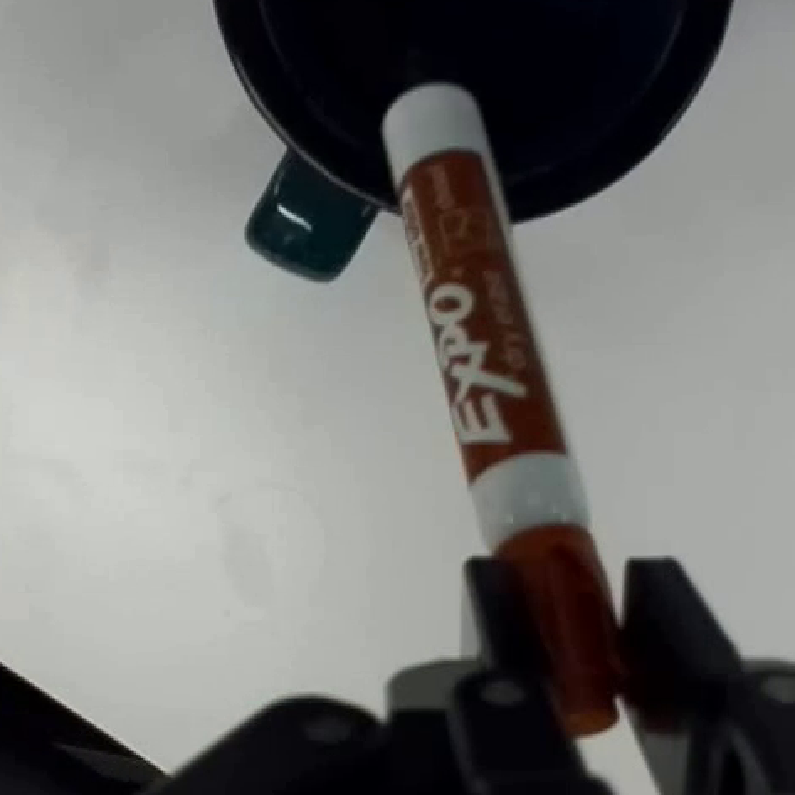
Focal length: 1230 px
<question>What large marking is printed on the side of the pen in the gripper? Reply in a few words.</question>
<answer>"EXPO" in white letters</answer>
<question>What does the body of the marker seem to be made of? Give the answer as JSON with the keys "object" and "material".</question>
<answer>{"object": "marker", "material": "plastic"}</answer>
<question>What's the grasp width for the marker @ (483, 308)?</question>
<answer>15 millimetres</answer>
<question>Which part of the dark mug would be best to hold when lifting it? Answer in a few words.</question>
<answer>Its handle</answer>
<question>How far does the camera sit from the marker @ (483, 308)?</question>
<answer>192 millimetres</answer>
